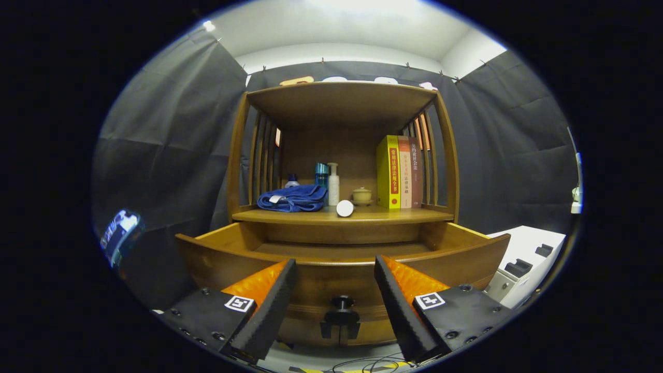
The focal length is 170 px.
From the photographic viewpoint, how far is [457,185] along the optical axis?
0.32 meters

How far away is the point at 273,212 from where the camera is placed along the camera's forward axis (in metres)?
0.45

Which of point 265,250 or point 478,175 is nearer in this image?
point 265,250

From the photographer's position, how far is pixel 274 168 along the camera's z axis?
2.213 ft

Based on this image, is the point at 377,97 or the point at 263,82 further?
the point at 263,82

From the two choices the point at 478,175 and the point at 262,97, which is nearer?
the point at 262,97

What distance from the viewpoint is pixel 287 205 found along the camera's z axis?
460 mm

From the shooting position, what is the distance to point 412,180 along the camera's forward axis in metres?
0.53

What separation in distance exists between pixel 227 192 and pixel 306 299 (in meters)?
0.34

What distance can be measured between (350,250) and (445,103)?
4.889 ft

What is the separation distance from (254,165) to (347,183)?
1.274ft

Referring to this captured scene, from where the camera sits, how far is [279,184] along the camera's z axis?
2.333 feet

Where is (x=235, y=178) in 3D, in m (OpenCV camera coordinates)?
(-0.256, -0.044, 0.380)

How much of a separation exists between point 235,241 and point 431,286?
40.4 centimetres

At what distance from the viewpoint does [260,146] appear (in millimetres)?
522

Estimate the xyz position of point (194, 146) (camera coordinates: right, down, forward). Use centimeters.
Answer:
(-77.4, -29.2, 65.0)

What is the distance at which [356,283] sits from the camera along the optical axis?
6.56 inches
